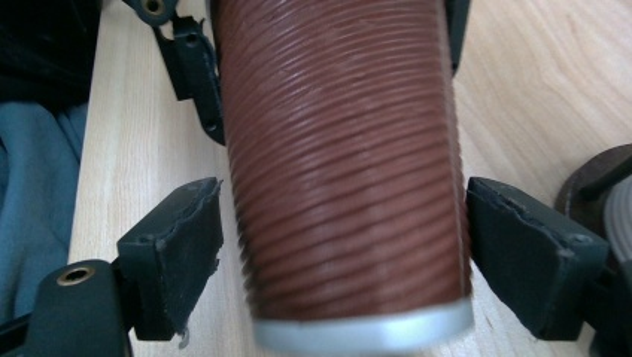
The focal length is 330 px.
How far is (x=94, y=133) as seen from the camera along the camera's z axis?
0.738ft

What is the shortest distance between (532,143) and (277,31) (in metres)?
0.172

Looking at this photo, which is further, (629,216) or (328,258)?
(629,216)

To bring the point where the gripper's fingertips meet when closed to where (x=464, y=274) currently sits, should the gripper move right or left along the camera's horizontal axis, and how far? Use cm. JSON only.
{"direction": "right", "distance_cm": 2.6}

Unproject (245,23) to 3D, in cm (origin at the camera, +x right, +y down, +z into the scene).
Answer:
(-1.8, -4.0, 8.3)

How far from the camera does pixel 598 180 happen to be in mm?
146

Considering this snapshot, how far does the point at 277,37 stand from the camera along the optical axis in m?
0.077

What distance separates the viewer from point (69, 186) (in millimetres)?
216

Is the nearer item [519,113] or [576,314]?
[576,314]

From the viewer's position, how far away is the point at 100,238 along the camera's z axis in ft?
0.612

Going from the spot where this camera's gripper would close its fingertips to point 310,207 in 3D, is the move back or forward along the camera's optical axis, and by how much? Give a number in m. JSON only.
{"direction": "back", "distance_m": 0.040}

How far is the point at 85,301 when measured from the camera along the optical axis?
0.055 m

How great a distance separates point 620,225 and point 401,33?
0.137 meters

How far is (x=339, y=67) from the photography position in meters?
0.073

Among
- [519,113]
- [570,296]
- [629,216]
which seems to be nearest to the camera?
[570,296]

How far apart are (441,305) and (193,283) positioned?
0.057 metres

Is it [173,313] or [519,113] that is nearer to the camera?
[173,313]

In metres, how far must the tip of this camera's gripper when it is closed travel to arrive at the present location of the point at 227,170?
0.108

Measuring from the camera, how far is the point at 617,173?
0.443 ft

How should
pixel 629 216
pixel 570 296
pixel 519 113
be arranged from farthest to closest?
pixel 519 113, pixel 629 216, pixel 570 296

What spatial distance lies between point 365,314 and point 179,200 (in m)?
0.051

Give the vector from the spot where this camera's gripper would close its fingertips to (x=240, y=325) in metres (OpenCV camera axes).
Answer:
(-0.045, 0.065, 0.044)

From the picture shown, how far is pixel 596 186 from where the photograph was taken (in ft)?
0.482

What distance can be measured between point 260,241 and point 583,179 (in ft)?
0.552

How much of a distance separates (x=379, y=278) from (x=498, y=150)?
0.153 metres

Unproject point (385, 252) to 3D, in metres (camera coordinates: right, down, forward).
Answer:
(0.015, 0.016, 0.069)

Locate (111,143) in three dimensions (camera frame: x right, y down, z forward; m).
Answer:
(-0.139, -0.024, 0.219)
